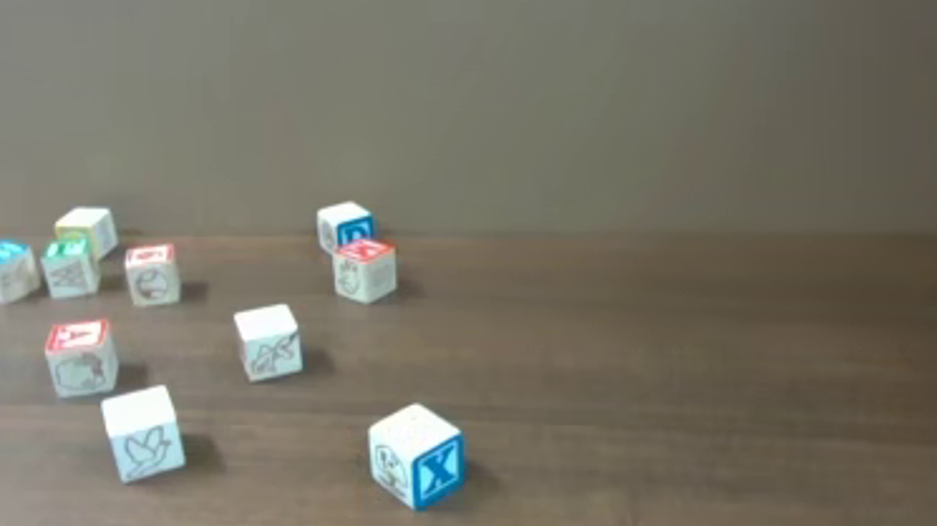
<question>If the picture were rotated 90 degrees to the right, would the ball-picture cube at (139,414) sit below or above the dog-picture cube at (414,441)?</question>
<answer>above</answer>
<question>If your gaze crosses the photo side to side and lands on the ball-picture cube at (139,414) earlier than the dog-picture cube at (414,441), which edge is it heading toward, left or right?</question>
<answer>right</answer>
